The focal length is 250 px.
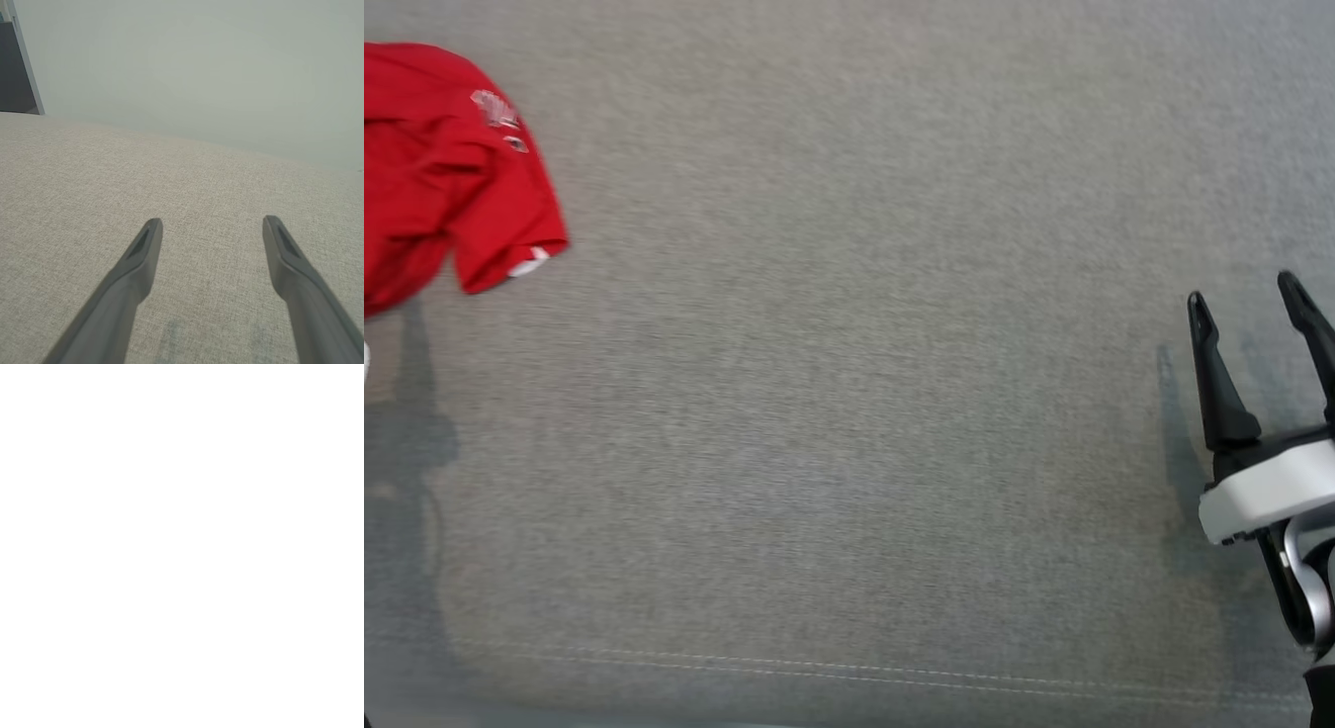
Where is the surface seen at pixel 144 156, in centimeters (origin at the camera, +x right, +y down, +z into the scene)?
(-4.6, -3.2, 31.9)

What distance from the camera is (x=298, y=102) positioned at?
54.7 centimetres

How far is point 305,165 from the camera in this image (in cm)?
31.7

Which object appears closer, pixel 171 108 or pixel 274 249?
pixel 274 249

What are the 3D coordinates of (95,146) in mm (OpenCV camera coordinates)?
(-112, -46, 338)

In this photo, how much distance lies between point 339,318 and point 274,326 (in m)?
0.097

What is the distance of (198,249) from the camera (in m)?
0.188

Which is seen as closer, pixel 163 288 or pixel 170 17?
pixel 163 288

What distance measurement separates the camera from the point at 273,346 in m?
0.131

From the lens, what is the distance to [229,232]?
0.202 metres

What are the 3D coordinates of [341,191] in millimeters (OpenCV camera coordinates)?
(179, 11, 264)

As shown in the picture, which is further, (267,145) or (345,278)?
(267,145)

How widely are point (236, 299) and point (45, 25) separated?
742mm

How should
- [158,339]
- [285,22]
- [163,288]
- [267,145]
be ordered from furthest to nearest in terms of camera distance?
[267,145], [285,22], [163,288], [158,339]

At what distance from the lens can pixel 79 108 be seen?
0.724 m

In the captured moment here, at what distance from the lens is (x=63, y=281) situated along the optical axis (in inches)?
6.65

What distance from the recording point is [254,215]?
8.73 inches

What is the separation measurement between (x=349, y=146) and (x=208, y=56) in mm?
397

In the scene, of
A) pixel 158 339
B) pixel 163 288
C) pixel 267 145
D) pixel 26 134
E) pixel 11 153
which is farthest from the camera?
pixel 267 145

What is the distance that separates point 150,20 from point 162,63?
0.292 feet

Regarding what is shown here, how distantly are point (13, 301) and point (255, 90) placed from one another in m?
0.560

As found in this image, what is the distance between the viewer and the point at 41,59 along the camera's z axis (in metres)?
0.675

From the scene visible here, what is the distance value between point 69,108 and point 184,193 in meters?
0.620
